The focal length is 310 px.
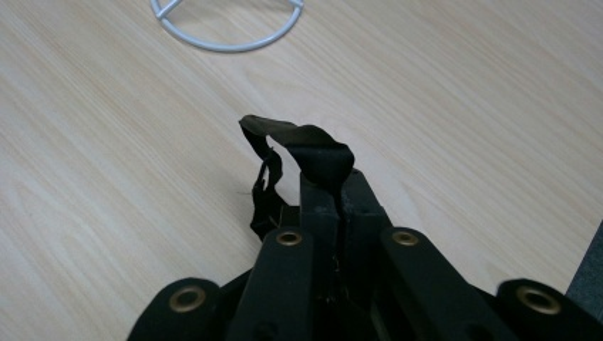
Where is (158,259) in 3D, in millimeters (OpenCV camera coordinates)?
(-95, 60, 206)

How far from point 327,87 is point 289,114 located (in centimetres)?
4.3

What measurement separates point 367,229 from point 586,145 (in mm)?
315

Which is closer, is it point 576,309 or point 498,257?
point 576,309

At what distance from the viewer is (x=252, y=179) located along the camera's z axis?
23.0cm

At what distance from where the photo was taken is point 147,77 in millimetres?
246

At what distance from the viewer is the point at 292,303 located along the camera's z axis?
53mm

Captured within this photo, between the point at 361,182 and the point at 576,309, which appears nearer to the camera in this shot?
the point at 576,309

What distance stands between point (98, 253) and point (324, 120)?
188 mm

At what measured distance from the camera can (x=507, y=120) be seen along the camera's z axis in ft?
0.904

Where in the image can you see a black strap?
(306, 139)

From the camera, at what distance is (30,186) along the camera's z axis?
21.0 centimetres

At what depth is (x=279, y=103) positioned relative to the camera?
253 mm

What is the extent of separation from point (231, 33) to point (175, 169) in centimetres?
13.0

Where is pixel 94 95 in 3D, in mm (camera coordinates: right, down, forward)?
(-158, -57, 235)

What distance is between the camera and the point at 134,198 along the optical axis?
21.6cm

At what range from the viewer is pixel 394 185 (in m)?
0.244
